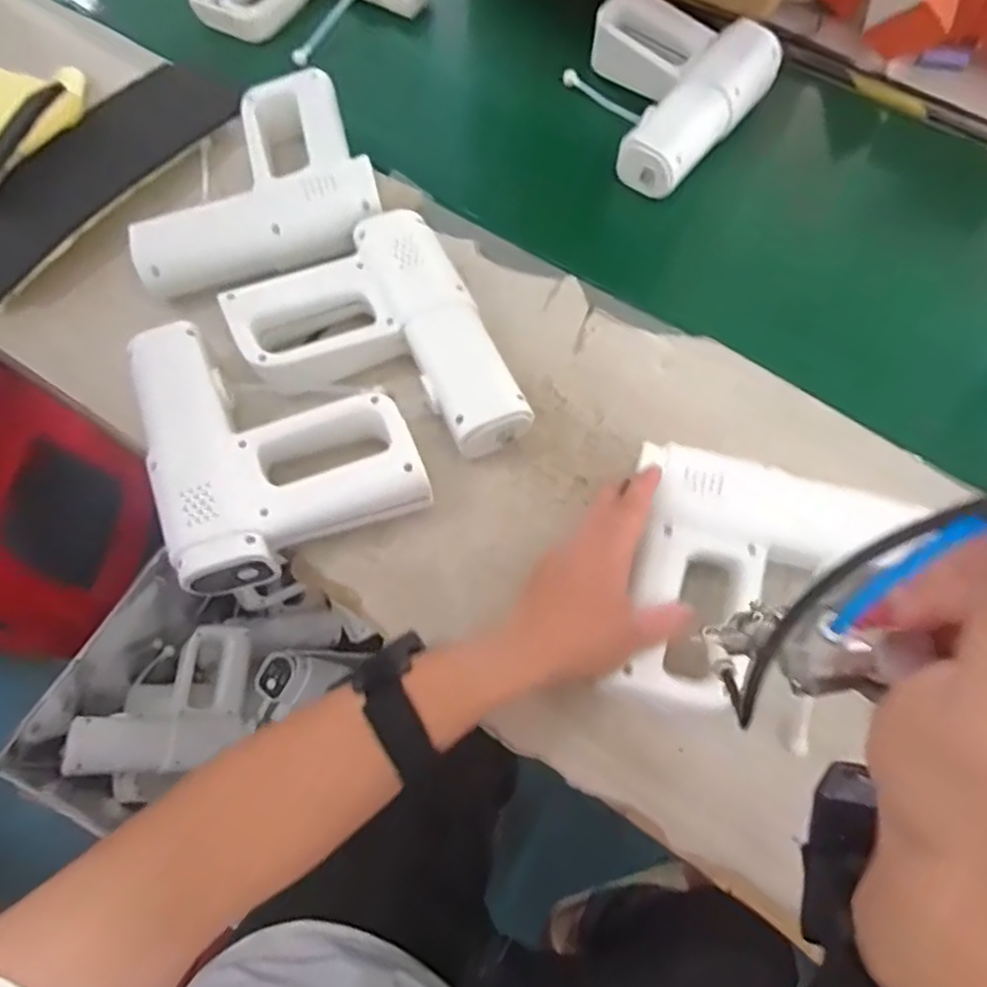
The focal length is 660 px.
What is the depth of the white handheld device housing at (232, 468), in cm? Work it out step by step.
Edges: (145, 461), (423, 463)
Real size: about 21.3 cm
Apparent size = sqrt((423 - 145)^2 + (463 - 461)^2) = 278 px
Depth = focal length * real size / apparent size = 660 * 21.3 / 278 = 50.6 cm
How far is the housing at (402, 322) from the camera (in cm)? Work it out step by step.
Edges: (359, 223), (482, 457)
Real size: about 20.9 cm
Apparent size = sqrt((482 - 359)^2 + (457 - 223)^2) = 264 px
Depth = focal length * real size / apparent size = 660 * 20.9 / 264 = 52.2 cm
